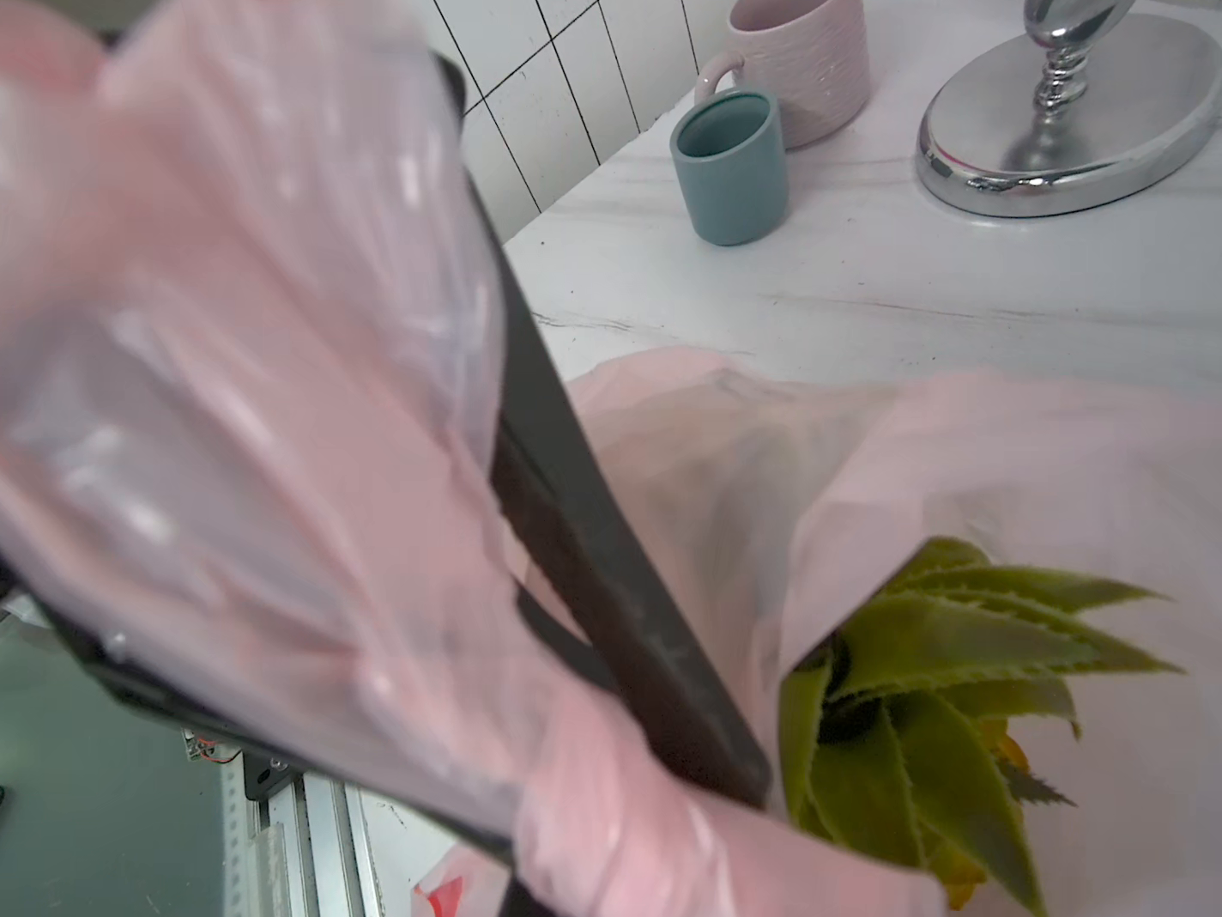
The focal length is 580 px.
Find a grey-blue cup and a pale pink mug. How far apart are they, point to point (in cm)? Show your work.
Grey-blue cup: at (749, 211), depth ≈ 41.5 cm
Pale pink mug: at (795, 50), depth ≈ 41.0 cm
Offset in the image plane ≈ 10.9 cm
Depth offset = 41.5 - 41.0 = 0.5 cm
Distance = √(offset in the image plane² + depth offset²) = √(10.9² + 0.5²) = 10.9 cm
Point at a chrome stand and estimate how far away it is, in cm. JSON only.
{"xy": [1064, 122], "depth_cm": 34.5}
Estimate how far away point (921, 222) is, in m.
0.379
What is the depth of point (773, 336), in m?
0.386
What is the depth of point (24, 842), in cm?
46.1
